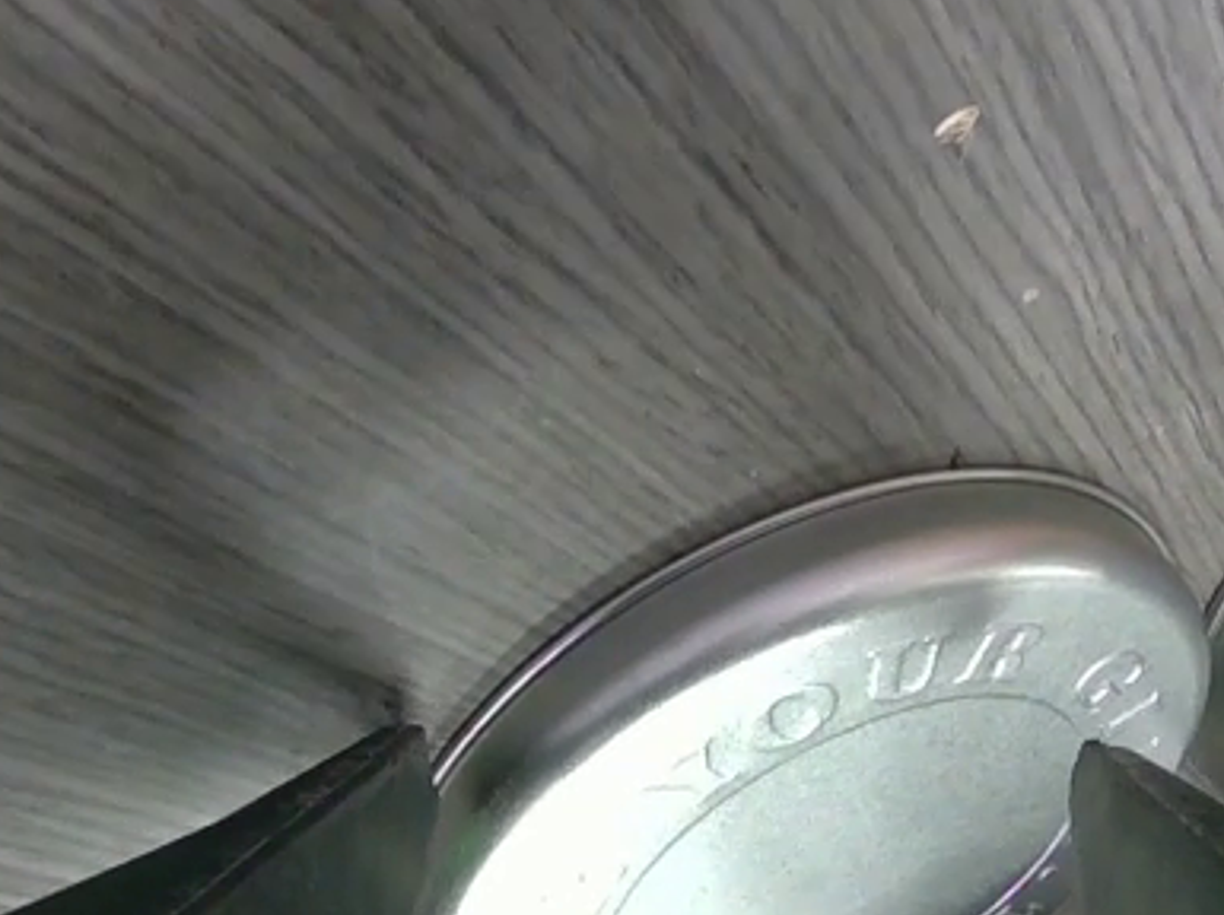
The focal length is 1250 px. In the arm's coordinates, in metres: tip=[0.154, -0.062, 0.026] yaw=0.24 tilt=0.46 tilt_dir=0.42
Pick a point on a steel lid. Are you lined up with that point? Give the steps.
Steel lid: pixel (755, 814)
Where the gripper would land: (734, 732)
Error right in the picture ≈ 0.003 m
Error up in the picture ≈ -0.019 m
Picture right, in the arm's axes = (cos(yaw), sin(yaw)) = (cos(0.24), sin(0.24)) = (0.971, 0.238)
Picture up, in the arm's axes = (-sin(yaw), cos(yaw)) = (-0.238, 0.971)
Move = error right * picture right + error up * picture up = 0.003 * (0.971, 0.238) + (-0.019) * (-0.238, 0.971) = (0.007, -0.018) m
New position = tip + move = (0.154, -0.062) + (0.007, -0.018) = (0.161, -0.080) m
Distance to move = sqrt(0.007^2 + (-0.018)^2) = 0.019 m
Lined up (within 0.02 m)? 0.019 < 0.02, so yes
